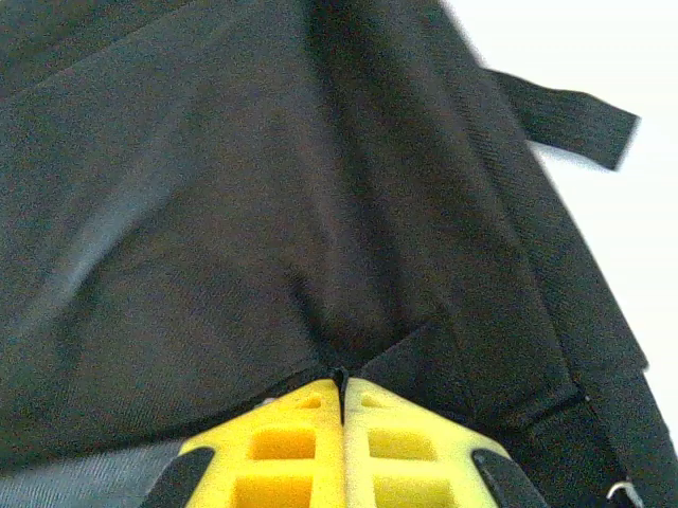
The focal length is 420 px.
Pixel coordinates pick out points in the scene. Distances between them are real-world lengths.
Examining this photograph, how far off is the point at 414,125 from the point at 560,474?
0.388ft

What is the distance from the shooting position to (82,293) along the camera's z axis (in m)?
0.17

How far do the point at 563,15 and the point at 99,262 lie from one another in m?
0.23

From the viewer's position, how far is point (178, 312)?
0.17 metres

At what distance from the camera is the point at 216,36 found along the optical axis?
176 mm

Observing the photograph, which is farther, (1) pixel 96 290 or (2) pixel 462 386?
(1) pixel 96 290

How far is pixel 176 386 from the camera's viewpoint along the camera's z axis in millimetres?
159

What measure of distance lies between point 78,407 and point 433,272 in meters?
0.15

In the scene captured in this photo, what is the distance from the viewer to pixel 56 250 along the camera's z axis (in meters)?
0.18

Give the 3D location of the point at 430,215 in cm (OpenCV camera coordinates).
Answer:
(3.2, -1.3, 14.4)

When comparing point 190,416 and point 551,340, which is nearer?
point 551,340

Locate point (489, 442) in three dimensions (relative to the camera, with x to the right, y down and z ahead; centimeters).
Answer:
(2.4, 3.0, 6.5)

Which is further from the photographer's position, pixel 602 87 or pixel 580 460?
pixel 602 87

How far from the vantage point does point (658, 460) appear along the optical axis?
112 mm

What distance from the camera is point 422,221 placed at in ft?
0.48

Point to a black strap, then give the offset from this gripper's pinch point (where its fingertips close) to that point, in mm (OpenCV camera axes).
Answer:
[572,122], offset (92, -86, 70)

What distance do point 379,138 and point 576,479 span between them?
126 mm

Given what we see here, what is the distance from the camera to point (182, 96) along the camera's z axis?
0.581ft
